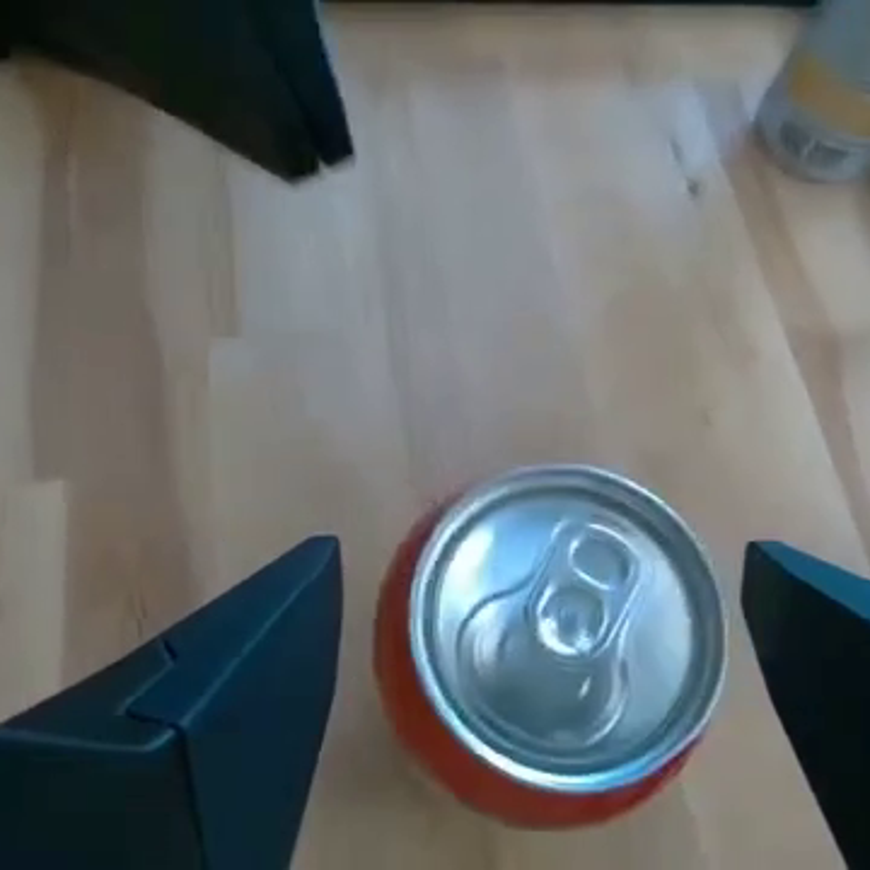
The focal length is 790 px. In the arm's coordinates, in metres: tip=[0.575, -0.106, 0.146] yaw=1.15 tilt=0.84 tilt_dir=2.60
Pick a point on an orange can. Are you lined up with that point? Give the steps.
Orange can: at (552, 622)
Where the gripper would land if lowered vertically: (536, 614)
Gap right in the image: about 0.003 m
Gap up in the image: about -0.002 m
Image right, in the arm's axes = (cos(yaw), sin(yaw)) = (cos(1.15), sin(1.15)) = (0.408, 0.913)
Image up, in the arm's axes = (-sin(yaw), cos(yaw)) = (-0.913, 0.408)
Move = gap right * image right + gap up * image up = 0.003 * (0.408, 0.913) + (-0.002) * (-0.913, 0.408) = (0.003, 0.002) m
Target = tip + move = (0.575, -0.106) + (0.003, 0.002) = (0.578, -0.104) m
Distance to move = sqrt(0.003^2 + 0.002^2) = 0.004 m
Lined up (within 0.02 m)? 0.004 < 0.02, so yes
